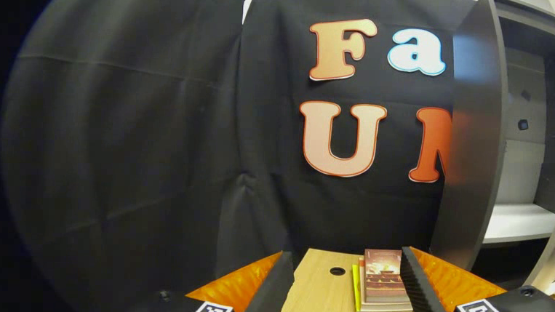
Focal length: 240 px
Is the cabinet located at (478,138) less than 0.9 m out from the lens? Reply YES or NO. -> YES
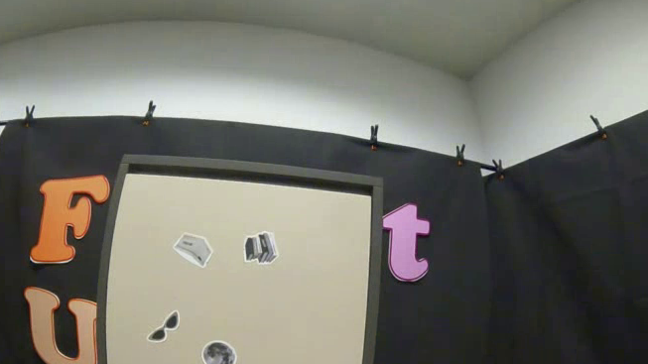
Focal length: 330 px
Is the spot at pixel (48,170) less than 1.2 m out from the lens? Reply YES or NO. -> YES
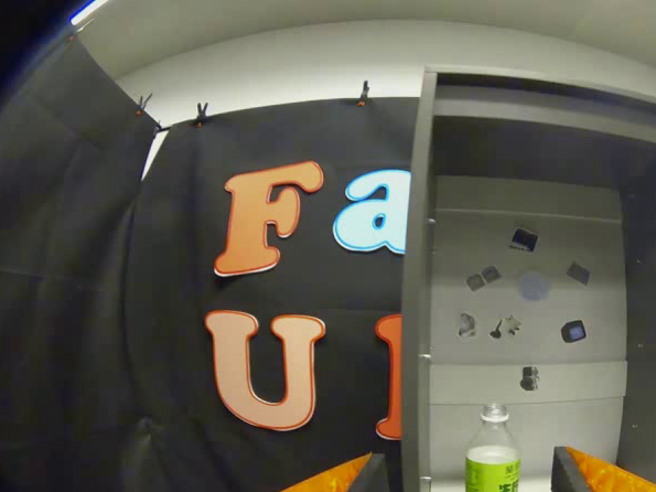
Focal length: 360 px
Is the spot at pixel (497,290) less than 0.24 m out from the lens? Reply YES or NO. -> NO
